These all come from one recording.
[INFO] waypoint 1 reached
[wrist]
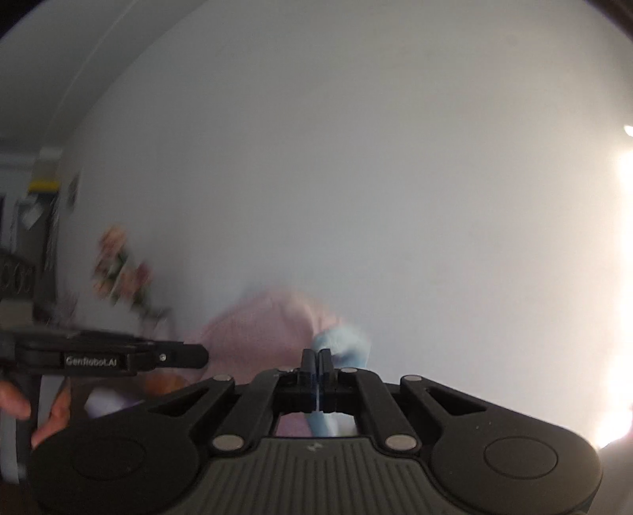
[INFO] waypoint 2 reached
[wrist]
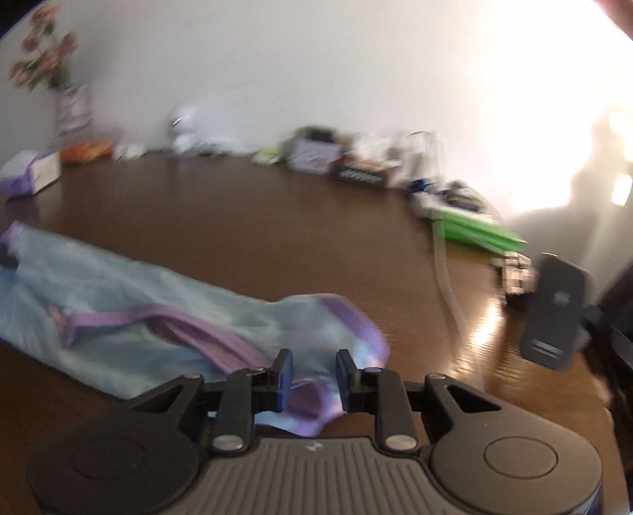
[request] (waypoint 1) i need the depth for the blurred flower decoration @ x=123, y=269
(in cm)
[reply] 84.1 centimetres
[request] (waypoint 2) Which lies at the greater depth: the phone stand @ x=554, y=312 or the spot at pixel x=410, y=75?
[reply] The spot at pixel x=410, y=75
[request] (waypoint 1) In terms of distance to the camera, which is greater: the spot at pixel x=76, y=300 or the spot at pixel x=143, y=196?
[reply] The spot at pixel x=76, y=300
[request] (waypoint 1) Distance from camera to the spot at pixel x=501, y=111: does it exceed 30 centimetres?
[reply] Yes
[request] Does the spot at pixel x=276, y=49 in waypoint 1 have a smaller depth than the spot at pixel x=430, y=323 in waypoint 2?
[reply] No
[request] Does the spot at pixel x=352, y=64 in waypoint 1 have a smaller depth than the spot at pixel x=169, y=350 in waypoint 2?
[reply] No
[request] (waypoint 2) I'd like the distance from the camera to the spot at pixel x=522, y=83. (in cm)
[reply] 42.5 centimetres
